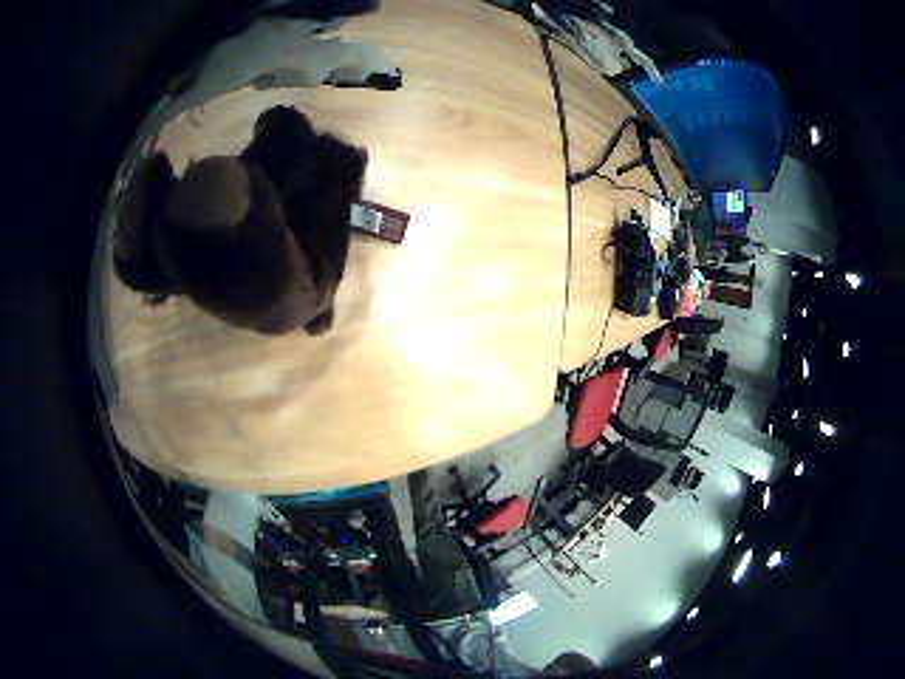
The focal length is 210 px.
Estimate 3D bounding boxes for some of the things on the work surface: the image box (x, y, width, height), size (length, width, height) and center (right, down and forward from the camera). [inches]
1. brown chocolate bar: [351, 201, 59, 42], [1.7, 1.0, 1.2], [-2.2, -3.5, 5.6] in

